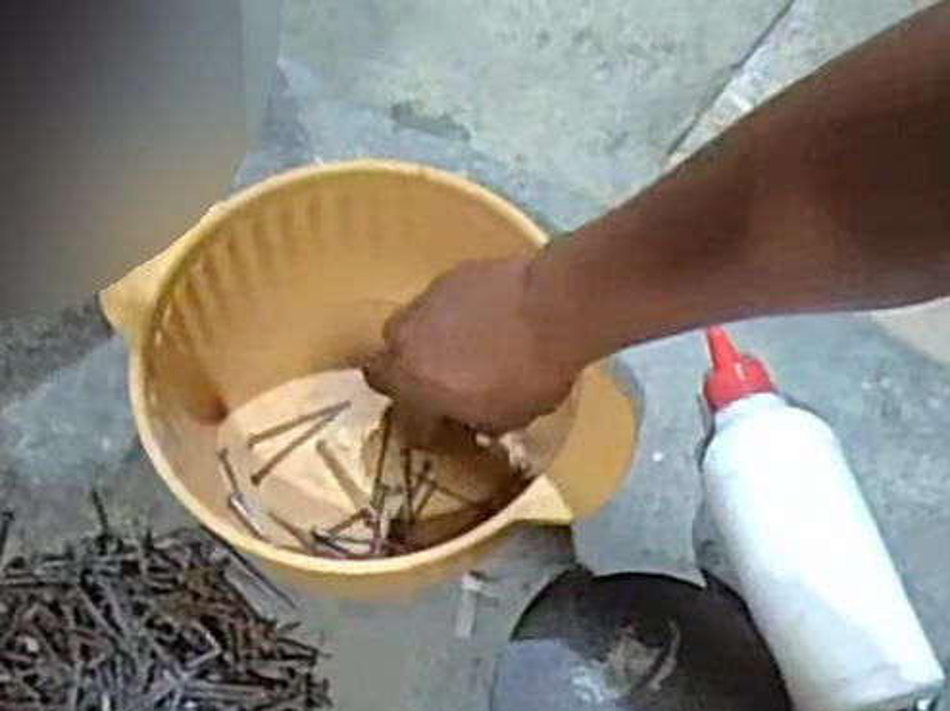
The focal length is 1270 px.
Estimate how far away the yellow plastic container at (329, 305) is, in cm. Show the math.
Opposite edges: (139, 440), (546, 237)
Actual size ≈ 23.0 cm
Size in pixels = √((546 - 139)² + (440 - 237)²) = 455 px
Depth = focal length × actual size / size in pixels = 1270 × 23.0 / 455 = 64.2 cm
